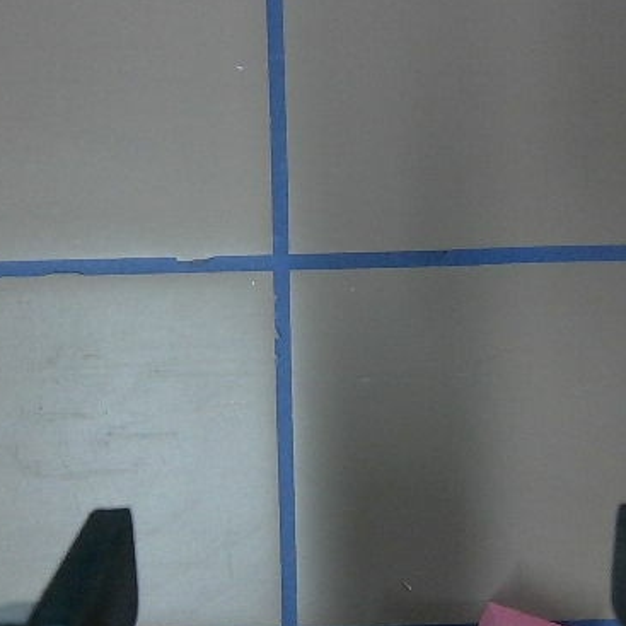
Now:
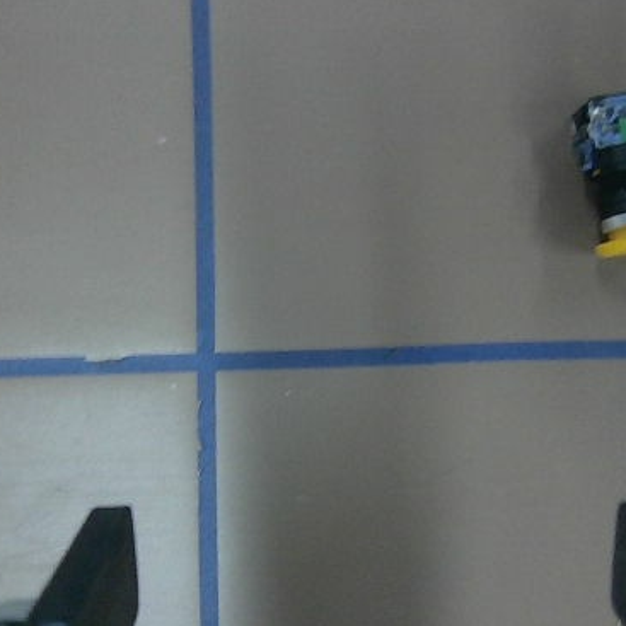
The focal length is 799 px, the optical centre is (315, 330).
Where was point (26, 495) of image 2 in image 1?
[127, 376]
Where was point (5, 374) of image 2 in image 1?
[108, 271]
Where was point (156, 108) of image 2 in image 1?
[237, 34]
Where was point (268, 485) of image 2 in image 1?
[335, 368]
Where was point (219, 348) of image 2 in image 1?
[292, 251]
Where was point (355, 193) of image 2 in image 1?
[414, 112]
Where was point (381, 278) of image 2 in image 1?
[435, 189]
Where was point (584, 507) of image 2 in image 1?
[608, 390]
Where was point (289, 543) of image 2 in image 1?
[352, 418]
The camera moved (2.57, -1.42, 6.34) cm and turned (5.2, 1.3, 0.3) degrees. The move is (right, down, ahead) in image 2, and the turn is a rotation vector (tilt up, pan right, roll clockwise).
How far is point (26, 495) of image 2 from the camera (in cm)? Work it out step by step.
In image 1: (127, 376)
Lens distortion: small
Corrected for the turn = (127, 376) rotated by (-5.2, -1.3, -0.3) degrees = (106, 451)
Disparity in x = 106 - 26 = 80 px
Pixels from centre = 106 - 315 = -209 px
Depth = (focal length × move right - pixels from centre × move ahead) / disparity = (799 × 2.57 - (-209) × 6.34) / 80 = (2053.43 - (-1325.06)) / 80 = 3378.49 / 80 = 42.2 cm
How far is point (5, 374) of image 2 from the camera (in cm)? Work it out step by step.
In image 1: (108, 271)
Lens distortion: small
Corrected for the turn = (108, 271) rotated by (-5.2, -1.3, -0.3) degrees = (89, 345)
Disparity in x = 89 - 5 = 84 px
Pixels from centre = 89 - 315 = -226 px
Depth = (focal length × move right - pixels from centre × move ahead) / disparity = (799 × 2.57 - (-226) × 6.34) / 84 = (2053.43 - (-1432.84)) / 84 = 3486.27 / 84 = 41.5 cm
